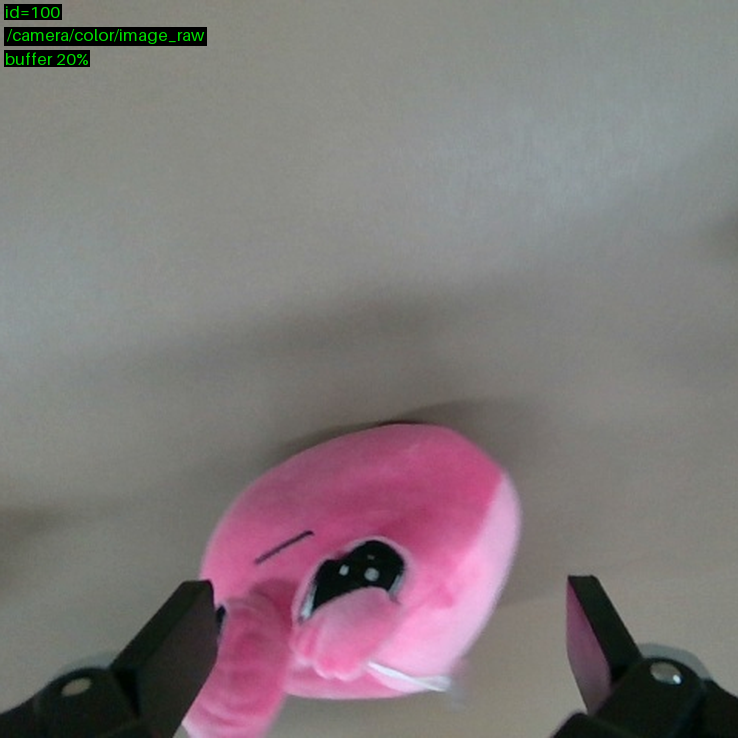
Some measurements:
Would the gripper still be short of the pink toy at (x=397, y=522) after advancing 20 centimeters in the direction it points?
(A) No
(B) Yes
A
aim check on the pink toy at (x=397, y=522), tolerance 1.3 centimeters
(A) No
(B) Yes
A
